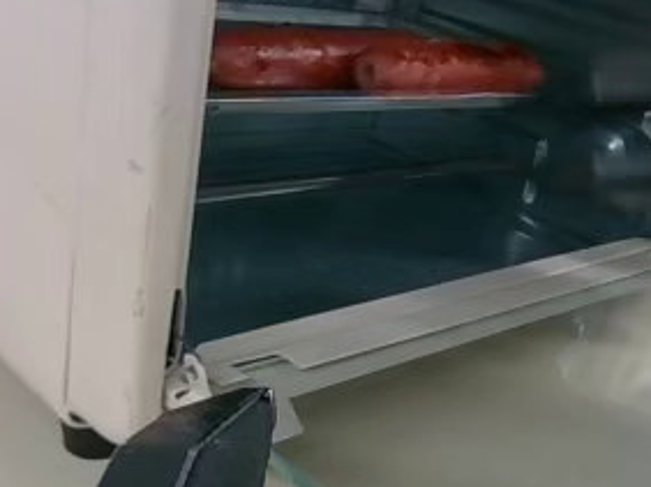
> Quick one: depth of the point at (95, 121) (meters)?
0.203
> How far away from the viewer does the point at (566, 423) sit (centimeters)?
31.1
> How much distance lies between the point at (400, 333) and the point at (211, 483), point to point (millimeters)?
176
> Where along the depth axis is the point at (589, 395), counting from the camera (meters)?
0.334
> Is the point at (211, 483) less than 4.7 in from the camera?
Yes.
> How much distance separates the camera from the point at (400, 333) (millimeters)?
251
